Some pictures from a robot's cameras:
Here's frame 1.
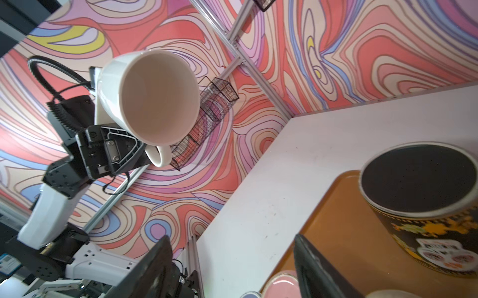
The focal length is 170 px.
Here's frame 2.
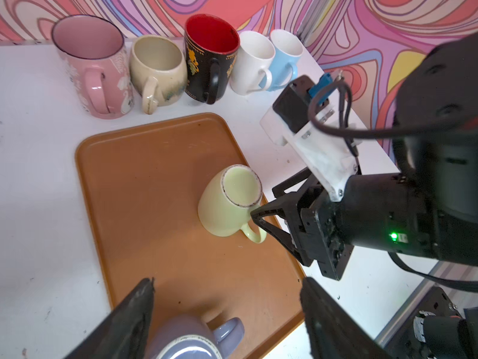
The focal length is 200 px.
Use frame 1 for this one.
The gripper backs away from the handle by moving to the right.
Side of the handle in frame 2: left.
